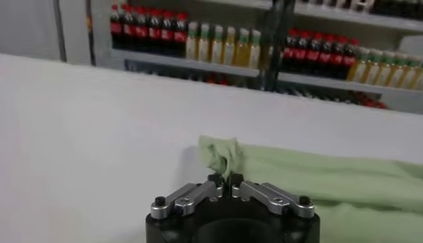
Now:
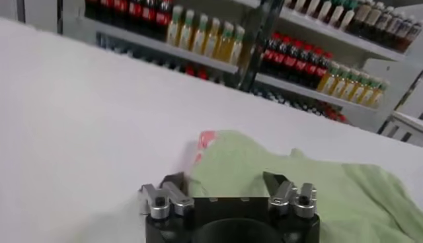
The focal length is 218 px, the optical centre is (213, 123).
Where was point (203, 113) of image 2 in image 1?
[220, 117]
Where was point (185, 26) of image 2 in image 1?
[201, 39]
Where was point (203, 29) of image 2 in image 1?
[220, 39]
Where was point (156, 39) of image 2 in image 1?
[177, 57]
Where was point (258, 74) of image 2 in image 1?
[280, 73]
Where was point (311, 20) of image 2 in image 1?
[329, 9]
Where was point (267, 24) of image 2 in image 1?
[282, 23]
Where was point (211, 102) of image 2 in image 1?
[229, 106]
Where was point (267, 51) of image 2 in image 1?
[286, 49]
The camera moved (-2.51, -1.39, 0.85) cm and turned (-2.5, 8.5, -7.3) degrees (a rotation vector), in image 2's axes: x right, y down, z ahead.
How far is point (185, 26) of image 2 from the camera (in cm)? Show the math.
Same point in image 1: (201, 39)
Lens distortion: small
Corrected for the turn = (201, 39) rotated by (2.5, -8.5, 7.3) degrees = (179, 23)
Shift in x = 179 - 185 = -6 px, too small to triangulate
Depth ≈ 115.3 cm
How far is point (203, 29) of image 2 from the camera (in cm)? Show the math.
Same point in image 1: (220, 39)
Lens distortion: small
Corrected for the turn = (220, 39) rotated by (2.5, -8.5, 7.3) degrees = (199, 27)
Shift in x = 199 - 203 = -4 px, too small to triangulate
Depth ≈ 117.1 cm
